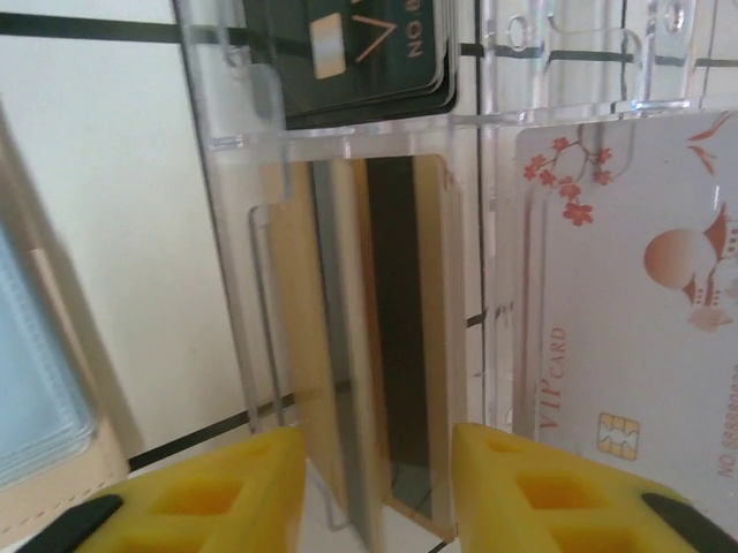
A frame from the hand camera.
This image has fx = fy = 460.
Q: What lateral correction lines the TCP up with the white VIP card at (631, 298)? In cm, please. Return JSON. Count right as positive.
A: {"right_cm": 5.6}
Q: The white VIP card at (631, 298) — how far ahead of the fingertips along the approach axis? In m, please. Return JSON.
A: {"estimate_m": 0.019}
